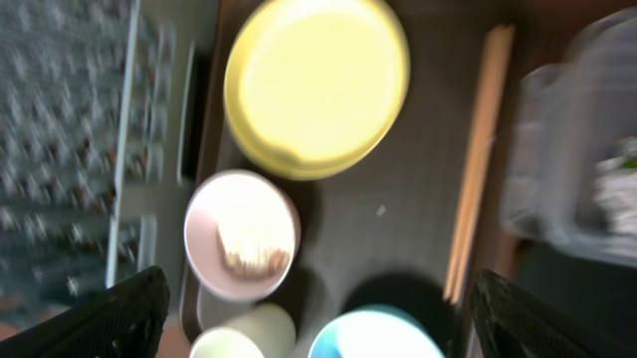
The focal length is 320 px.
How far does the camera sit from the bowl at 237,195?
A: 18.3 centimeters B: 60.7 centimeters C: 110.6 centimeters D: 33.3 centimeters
D
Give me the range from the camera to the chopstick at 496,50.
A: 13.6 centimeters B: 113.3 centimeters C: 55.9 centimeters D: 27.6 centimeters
D
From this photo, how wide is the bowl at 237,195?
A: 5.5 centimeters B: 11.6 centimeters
B
